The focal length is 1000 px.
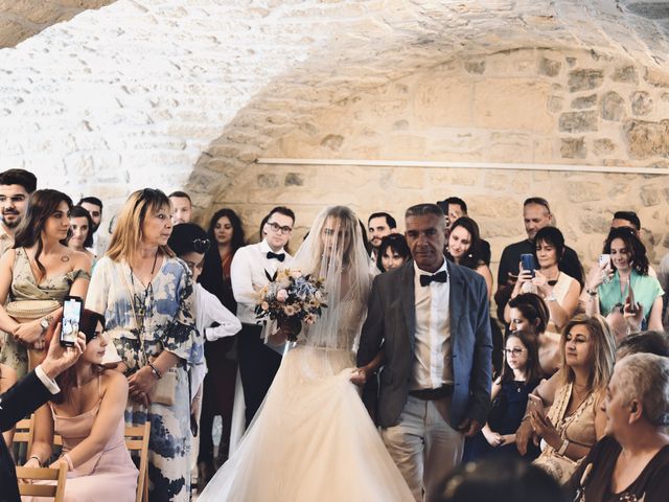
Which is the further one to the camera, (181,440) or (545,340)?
(545,340)

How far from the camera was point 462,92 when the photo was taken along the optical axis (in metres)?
8.18

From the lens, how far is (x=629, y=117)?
785cm

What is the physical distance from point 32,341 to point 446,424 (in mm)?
1923

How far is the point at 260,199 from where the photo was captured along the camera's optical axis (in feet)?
27.7

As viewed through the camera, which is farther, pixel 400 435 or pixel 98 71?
pixel 98 71

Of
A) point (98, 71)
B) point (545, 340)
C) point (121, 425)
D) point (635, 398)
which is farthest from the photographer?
point (98, 71)

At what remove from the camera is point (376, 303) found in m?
4.61

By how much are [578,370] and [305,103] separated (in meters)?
4.56

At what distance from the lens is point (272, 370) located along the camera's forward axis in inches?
255

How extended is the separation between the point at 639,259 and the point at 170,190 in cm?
358

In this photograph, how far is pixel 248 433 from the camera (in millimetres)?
4969

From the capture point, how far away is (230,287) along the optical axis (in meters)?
7.13

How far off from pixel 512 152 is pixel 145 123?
2.92m

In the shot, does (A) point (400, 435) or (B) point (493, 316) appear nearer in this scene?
(A) point (400, 435)

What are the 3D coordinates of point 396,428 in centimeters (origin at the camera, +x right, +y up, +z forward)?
(28, -79, 448)

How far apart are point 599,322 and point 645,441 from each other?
4.66 feet

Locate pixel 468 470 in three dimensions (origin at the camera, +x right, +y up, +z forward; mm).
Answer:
(122, -199, 909)

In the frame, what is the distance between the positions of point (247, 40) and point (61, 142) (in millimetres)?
2043

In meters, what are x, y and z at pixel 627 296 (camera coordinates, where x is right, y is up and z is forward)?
(1.73, -0.27, 5.90)

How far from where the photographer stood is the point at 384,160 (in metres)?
8.33

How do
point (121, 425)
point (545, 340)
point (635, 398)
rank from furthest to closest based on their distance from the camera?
1. point (545, 340)
2. point (121, 425)
3. point (635, 398)

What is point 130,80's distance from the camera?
733 centimetres
